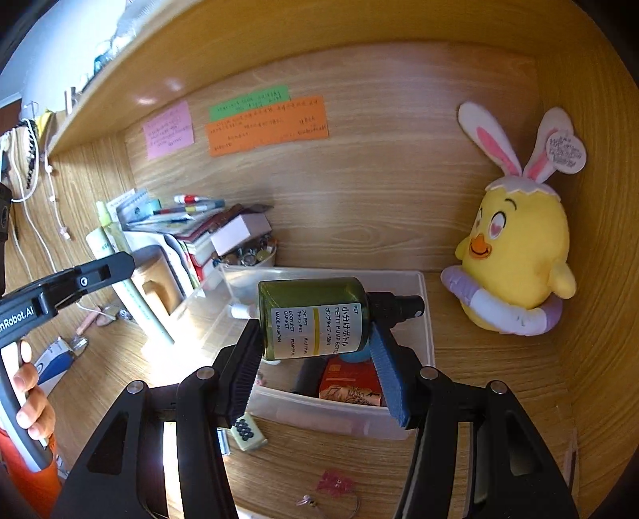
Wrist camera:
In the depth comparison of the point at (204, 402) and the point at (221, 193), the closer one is the point at (204, 402).
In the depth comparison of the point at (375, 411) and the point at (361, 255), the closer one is the point at (375, 411).
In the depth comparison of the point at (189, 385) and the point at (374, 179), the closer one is the point at (189, 385).
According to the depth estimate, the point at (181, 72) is 20.0 cm from the camera.
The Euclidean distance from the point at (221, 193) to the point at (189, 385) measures 40.0 cm.
